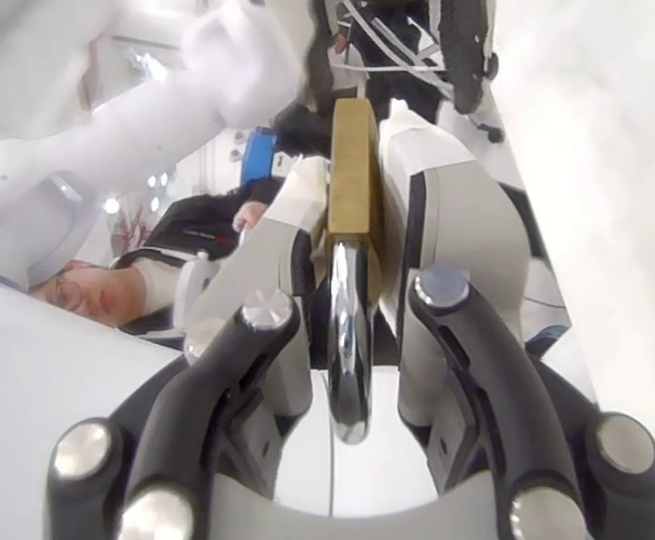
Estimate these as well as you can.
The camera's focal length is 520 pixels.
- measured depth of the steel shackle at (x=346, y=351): 9.5cm
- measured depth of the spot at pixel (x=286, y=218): 10.6cm
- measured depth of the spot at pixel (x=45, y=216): 50.8cm
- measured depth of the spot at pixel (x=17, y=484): 33.9cm
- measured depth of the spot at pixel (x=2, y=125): 399.4cm
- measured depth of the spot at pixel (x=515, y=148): 44.9cm
